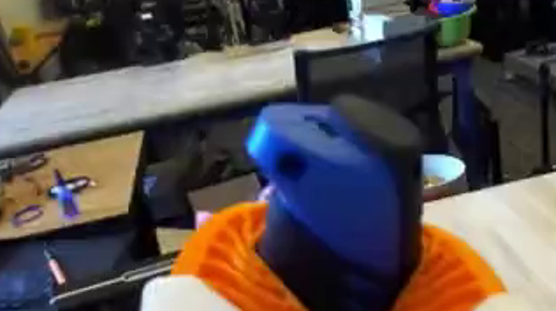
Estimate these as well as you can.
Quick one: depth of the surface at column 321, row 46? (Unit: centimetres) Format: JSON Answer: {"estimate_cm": 263.6}
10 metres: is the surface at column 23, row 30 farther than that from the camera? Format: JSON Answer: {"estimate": false}
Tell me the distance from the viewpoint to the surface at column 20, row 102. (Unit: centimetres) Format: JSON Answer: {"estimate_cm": 277.3}
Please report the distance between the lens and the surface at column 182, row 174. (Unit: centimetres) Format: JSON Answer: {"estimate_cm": 239.0}
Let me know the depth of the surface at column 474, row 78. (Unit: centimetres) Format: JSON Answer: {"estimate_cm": 471.0}
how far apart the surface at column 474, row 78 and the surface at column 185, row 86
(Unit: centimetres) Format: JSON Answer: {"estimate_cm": 285.4}
